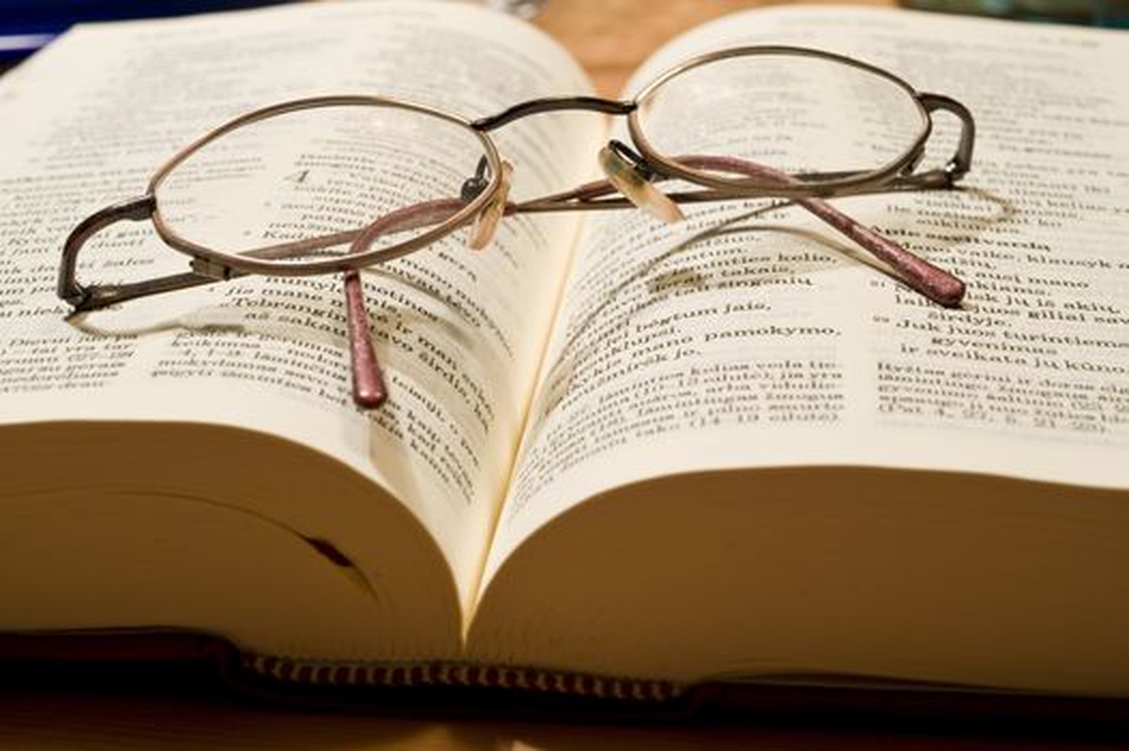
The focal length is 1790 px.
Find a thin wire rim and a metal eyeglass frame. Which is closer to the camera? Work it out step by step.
Thin wire rim: at (320, 262), depth ≈ 24.2 cm
Metal eyeglass frame: at (567, 200), depth ≈ 27.1 cm
Compare the depths: 24.2 < 27.1
Closer: thin wire rim
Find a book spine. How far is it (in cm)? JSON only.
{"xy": [456, 676], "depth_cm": 23.4}
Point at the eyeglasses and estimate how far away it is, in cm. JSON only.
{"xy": [464, 177], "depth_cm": 28.0}
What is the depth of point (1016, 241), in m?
0.255
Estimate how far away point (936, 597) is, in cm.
22.4
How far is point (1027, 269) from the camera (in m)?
0.249
